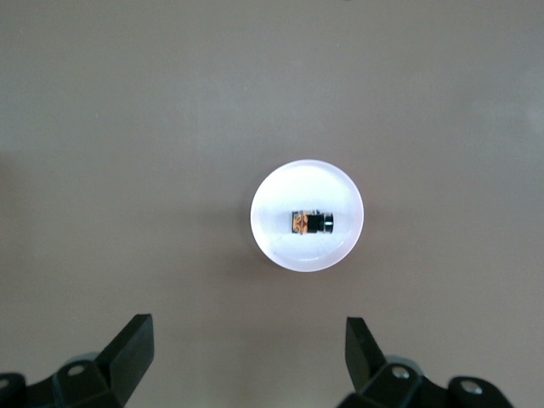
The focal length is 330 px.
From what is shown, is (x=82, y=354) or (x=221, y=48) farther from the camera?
(x=82, y=354)

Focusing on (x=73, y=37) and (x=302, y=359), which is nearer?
(x=73, y=37)

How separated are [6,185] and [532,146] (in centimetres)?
88.1

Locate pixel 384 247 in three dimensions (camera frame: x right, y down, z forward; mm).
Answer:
(192, 74, 572)

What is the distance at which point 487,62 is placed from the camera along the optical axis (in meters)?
0.530

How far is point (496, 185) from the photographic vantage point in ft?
1.841

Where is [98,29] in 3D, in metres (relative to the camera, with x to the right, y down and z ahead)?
(-0.273, -0.273, 0.505)

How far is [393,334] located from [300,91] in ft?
1.504

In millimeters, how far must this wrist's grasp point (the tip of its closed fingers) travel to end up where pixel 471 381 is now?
96

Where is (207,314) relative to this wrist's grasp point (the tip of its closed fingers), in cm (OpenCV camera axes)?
(-10.6, 13.2, 41.5)

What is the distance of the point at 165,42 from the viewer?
0.511m

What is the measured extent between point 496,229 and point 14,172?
2.697 feet

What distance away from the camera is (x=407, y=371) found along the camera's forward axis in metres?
0.104

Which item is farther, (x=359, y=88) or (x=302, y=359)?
(x=302, y=359)

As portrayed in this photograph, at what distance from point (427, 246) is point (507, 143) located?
219mm

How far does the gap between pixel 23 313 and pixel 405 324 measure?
2.217ft

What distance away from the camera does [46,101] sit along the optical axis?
51.8cm

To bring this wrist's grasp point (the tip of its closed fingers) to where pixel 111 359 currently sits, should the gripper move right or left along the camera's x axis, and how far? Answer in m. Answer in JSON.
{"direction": "left", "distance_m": 0.046}

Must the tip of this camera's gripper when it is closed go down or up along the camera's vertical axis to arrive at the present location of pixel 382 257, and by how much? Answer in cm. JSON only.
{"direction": "down", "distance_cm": 3.2}

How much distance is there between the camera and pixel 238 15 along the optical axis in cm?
50.9

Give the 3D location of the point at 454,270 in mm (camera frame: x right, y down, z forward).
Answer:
(321, 116, 582)

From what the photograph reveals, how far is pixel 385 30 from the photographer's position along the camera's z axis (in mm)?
518

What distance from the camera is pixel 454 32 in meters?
0.522

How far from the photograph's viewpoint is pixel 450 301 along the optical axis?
0.590m

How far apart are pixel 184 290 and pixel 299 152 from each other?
1.011 ft
